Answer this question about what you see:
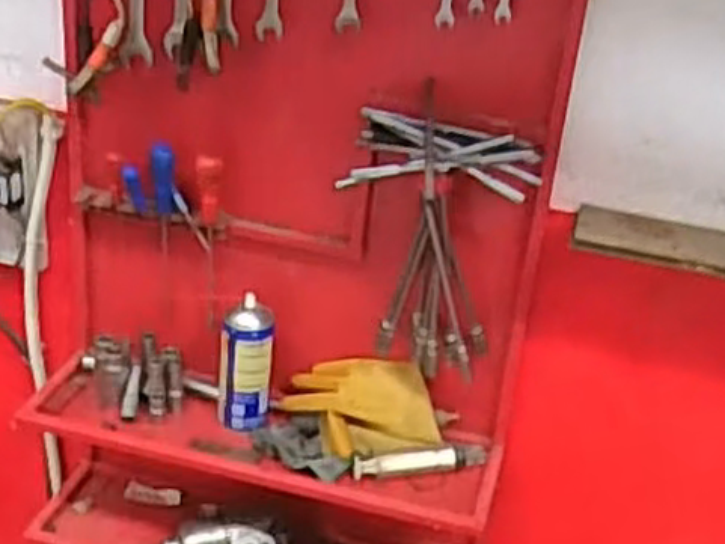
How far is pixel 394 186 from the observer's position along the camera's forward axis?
1.240 m

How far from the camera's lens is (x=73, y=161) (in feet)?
4.332

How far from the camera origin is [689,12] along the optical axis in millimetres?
1071

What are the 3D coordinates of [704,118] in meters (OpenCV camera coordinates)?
(0.367, -0.165, 1.118)

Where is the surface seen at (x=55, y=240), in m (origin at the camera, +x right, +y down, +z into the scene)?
(-0.392, -0.041, 1.381)

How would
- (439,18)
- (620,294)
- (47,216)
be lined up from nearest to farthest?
(439,18)
(620,294)
(47,216)

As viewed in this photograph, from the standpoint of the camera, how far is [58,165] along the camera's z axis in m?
1.325

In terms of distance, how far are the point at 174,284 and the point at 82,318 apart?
0.493 ft

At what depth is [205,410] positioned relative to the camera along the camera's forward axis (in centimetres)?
138.9

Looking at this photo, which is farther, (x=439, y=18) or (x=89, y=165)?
(x=89, y=165)

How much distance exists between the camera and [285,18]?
3.775 feet

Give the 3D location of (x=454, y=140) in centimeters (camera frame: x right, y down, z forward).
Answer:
(9.9, -14.1, 113.5)

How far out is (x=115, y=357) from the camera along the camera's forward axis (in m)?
1.381

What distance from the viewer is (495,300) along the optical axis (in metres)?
1.278

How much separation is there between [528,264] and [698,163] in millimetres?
225

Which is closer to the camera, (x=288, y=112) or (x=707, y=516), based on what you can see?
(x=288, y=112)

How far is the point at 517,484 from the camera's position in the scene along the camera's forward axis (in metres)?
1.424

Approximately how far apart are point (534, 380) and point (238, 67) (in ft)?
1.720

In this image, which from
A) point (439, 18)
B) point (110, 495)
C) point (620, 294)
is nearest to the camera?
point (439, 18)

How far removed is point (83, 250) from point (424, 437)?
49.6 cm

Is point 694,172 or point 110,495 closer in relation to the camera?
point 694,172

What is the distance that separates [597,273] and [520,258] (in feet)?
0.298

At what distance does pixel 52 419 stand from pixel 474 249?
55.7cm
